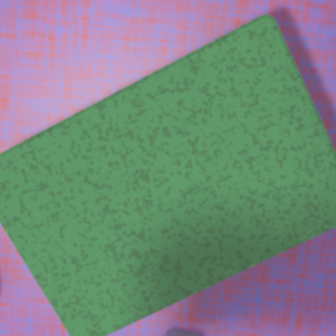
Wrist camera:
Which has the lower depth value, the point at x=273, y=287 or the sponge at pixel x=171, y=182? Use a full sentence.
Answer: In this photo, of the point at x=273, y=287 and the sponge at pixel x=171, y=182, the one closer to the camera is the sponge at pixel x=171, y=182.
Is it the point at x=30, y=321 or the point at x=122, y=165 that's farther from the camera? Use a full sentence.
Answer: In this photo, of the point at x=30, y=321 and the point at x=122, y=165, the more distant one is the point at x=30, y=321.
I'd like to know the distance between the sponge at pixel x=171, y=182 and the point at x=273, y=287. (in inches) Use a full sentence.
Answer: The sponge at pixel x=171, y=182 and the point at x=273, y=287 sit about 2.5 inches from each other.
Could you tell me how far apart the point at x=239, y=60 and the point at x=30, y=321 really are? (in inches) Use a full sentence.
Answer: The straight-line distance between the point at x=239, y=60 and the point at x=30, y=321 is 4.9 inches.
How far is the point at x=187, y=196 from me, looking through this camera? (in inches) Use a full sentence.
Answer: The point at x=187, y=196 has a depth from the camera of 7.5 inches.
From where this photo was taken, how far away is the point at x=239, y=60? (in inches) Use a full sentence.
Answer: In this image, the depth of the point at x=239, y=60 is roughly 7.2 inches.
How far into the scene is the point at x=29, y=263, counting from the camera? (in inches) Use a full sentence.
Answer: Along the camera's viewing axis, the point at x=29, y=263 is 7.9 inches out.
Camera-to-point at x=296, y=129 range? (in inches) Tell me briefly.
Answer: The point at x=296, y=129 is at a depth of 7.3 inches.
